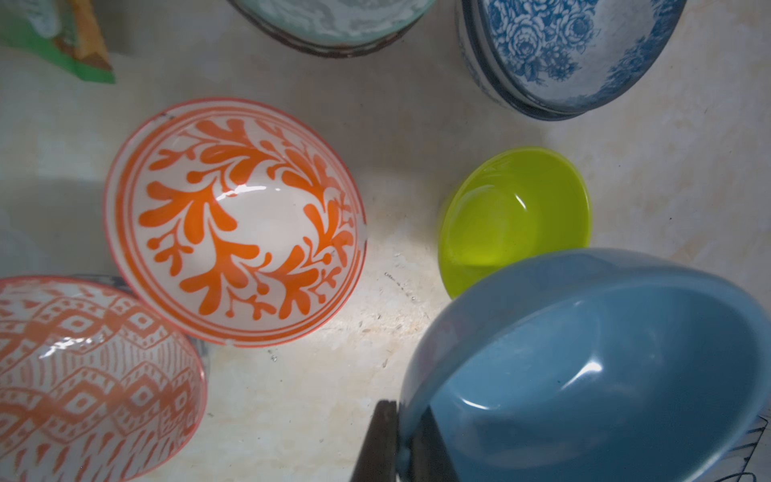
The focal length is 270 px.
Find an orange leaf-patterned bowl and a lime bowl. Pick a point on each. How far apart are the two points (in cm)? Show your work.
Orange leaf-patterned bowl: at (234, 209), depth ≈ 16.4 cm
Lime bowl: at (518, 211), depth ≈ 21.5 cm
Difference in the image plane ≈ 19.7 cm
Depth difference = 21.5 − 16.4 = 5.1 cm
Straight-line distance = √(difference in the image plane² + depth difference²) = √(19.7² + 5.1²) = 20.3 cm
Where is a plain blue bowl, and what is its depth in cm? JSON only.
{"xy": [592, 368], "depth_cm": 11.4}
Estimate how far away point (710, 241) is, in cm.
29.7
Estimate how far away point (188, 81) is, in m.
0.153
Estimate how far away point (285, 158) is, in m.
0.154
